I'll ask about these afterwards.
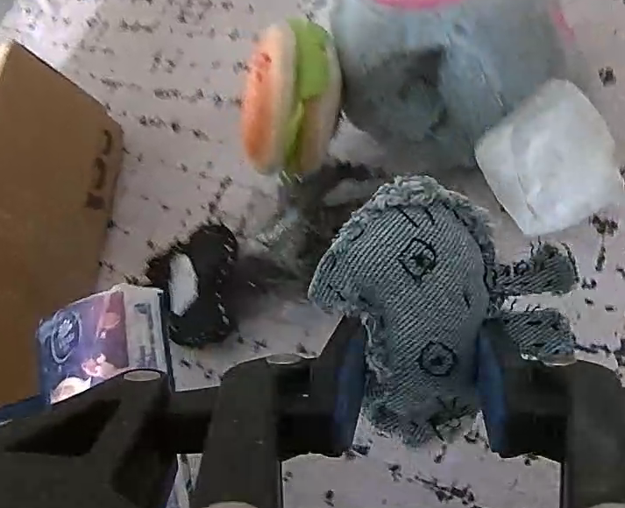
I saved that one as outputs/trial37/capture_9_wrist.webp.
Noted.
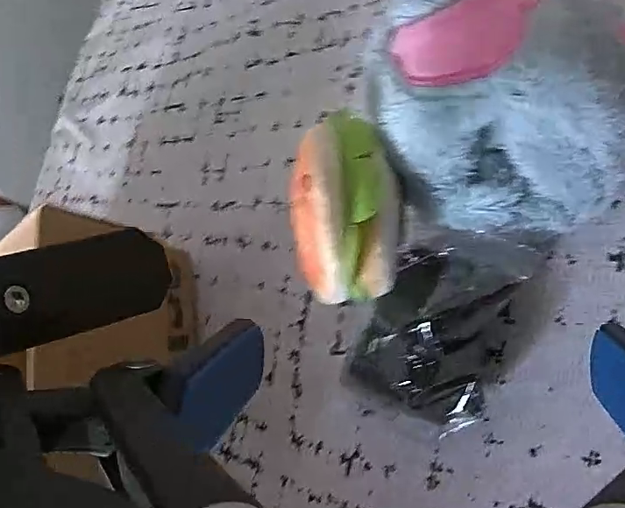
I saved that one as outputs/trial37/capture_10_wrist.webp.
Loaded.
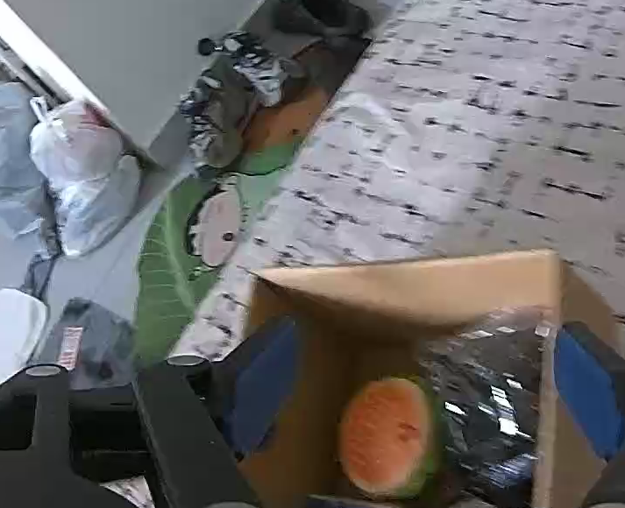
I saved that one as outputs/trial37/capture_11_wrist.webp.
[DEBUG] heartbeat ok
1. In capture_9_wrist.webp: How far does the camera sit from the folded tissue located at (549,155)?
Around 19.6 centimeters.
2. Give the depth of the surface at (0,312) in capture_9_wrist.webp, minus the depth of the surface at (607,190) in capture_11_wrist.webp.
-5.4 centimeters.
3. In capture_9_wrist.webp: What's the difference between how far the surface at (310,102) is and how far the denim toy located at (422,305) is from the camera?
Around 8.2 centimeters.
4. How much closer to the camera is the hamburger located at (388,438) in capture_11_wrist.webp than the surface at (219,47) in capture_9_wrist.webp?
6.7 centimeters.
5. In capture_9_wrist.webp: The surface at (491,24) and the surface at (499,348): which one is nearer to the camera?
The surface at (499,348).
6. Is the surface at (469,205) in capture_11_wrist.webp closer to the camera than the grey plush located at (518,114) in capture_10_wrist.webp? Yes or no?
No.
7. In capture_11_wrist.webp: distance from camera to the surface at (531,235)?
Around 35.1 centimeters.
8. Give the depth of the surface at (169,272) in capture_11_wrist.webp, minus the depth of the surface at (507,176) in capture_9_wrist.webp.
102.7 centimeters.
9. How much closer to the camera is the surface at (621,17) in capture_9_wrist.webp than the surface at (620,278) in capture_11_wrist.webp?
7.0 centimeters.
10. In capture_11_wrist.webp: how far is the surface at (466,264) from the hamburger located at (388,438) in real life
Around 9.8 centimeters.
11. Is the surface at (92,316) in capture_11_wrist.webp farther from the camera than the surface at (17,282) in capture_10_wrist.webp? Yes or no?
Yes.
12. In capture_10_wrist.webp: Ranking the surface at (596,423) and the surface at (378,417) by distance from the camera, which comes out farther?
The surface at (378,417).
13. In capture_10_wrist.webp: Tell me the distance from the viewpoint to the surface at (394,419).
Around 24.2 centimeters.
